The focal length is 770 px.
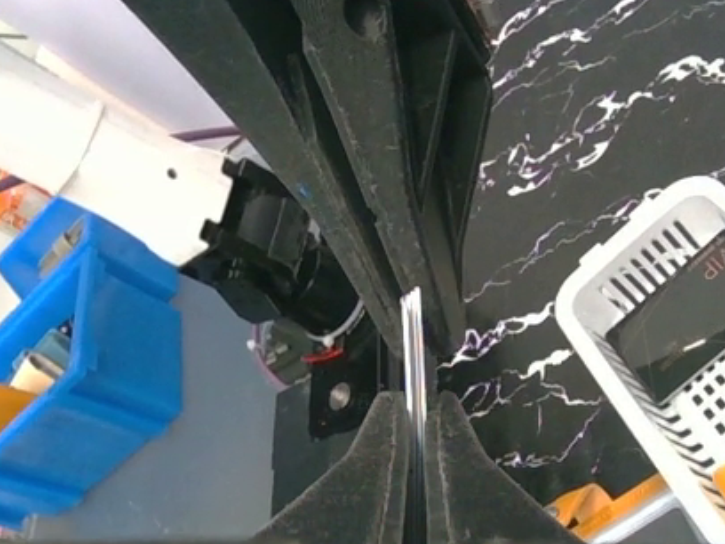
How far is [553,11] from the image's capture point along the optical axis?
0.592m

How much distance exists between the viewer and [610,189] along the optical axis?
0.470m

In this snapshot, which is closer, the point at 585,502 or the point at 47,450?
the point at 585,502

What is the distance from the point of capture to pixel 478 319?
49.9 cm

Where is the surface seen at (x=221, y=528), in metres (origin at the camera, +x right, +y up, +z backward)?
(-0.107, -0.196, -0.590)

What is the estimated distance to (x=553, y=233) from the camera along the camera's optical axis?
0.488 metres

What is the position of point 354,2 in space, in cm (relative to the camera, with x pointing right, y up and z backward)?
(-0.1, 5.4, -15.8)

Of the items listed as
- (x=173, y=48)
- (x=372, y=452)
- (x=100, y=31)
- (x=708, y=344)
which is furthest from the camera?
(x=100, y=31)

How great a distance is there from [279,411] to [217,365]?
0.119m

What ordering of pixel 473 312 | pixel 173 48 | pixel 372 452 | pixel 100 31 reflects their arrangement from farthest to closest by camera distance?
pixel 100 31 > pixel 473 312 > pixel 173 48 > pixel 372 452

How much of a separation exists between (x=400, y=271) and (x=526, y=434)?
0.925 ft

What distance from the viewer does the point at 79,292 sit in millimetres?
698

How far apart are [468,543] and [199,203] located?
0.431 meters

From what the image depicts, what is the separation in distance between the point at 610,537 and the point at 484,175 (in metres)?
0.288

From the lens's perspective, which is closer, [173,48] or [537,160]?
[173,48]

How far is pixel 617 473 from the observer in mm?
379

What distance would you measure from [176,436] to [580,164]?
16.77 inches

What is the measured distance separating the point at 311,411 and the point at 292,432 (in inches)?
1.00

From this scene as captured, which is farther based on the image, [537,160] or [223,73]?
[537,160]

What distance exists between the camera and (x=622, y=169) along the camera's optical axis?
18.48 inches

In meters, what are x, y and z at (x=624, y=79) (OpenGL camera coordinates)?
(0.175, 0.128, -0.506)

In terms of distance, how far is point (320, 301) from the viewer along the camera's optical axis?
54.9cm

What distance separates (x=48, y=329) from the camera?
775mm
